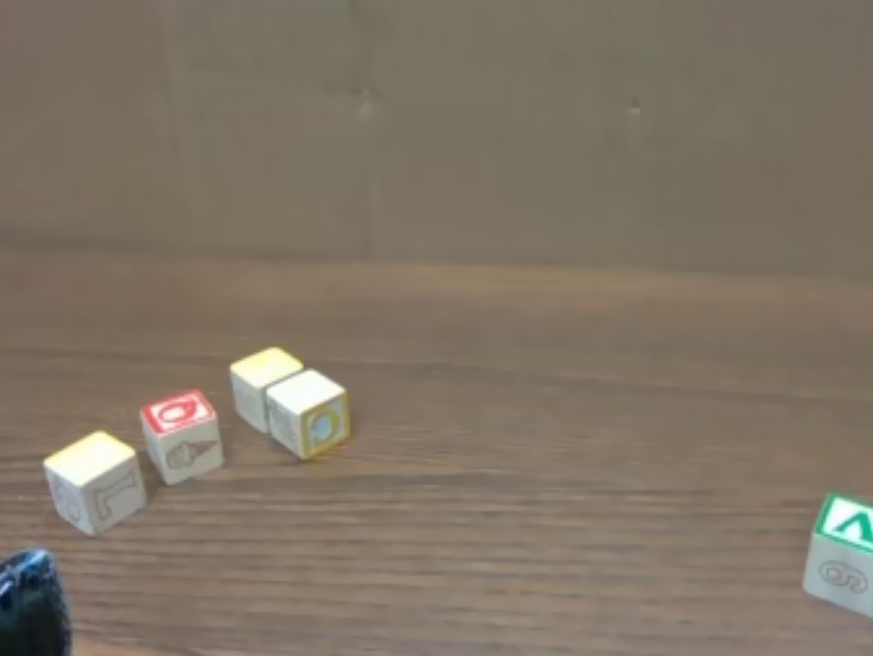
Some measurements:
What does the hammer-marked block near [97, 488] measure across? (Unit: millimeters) Maybe 42 millimeters.
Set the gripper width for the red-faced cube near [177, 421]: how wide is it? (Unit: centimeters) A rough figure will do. Maybe 3 centimeters.
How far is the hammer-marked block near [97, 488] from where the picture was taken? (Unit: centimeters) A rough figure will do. The depth is 37 centimeters.
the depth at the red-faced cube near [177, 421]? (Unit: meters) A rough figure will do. Maybe 0.40 meters.
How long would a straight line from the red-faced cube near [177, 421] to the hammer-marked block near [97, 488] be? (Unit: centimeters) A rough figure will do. It's about 5 centimeters.
